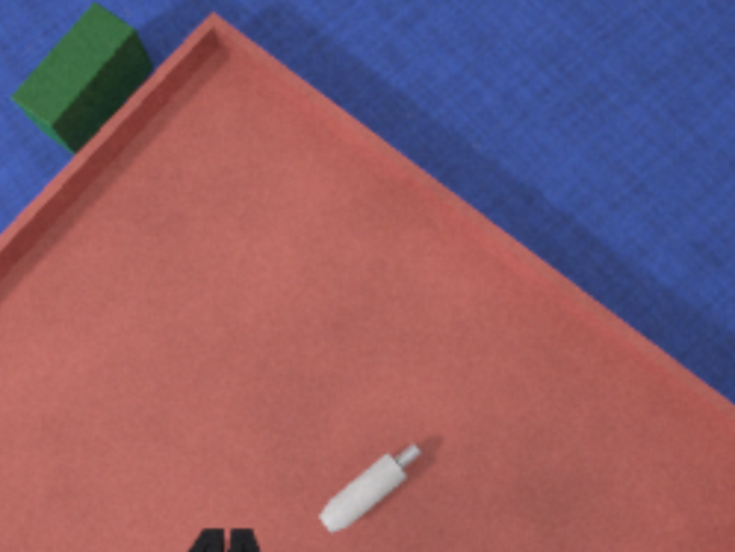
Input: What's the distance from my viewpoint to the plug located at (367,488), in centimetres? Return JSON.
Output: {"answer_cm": 31.7}
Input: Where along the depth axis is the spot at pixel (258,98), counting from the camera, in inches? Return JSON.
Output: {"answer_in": 14.3}
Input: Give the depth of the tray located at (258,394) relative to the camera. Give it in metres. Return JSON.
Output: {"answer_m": 0.335}
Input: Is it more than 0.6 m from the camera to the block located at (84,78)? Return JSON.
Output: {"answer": false}
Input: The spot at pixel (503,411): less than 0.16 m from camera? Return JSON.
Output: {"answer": false}
